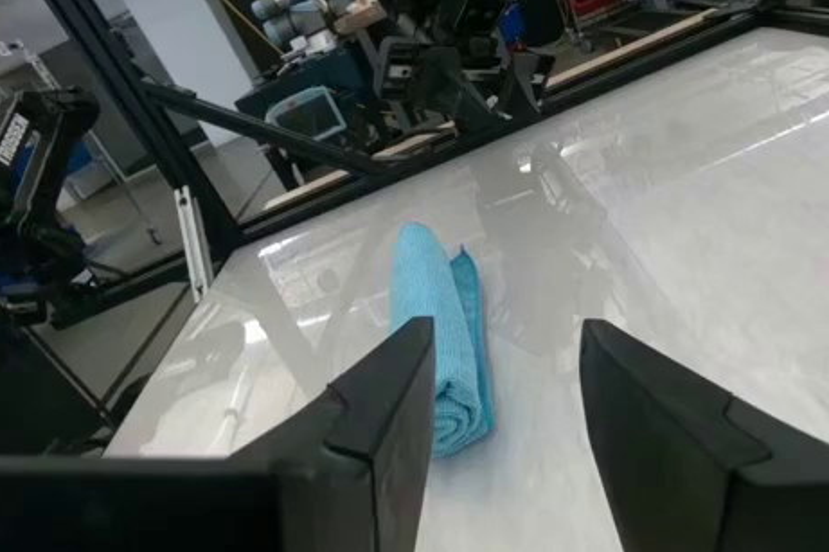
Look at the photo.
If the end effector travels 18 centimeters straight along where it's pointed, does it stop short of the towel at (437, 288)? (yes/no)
yes
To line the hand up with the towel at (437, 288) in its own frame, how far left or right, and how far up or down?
left by 2.2 centimeters and down by 10.2 centimeters
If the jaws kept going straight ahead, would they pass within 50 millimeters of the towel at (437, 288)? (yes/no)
no
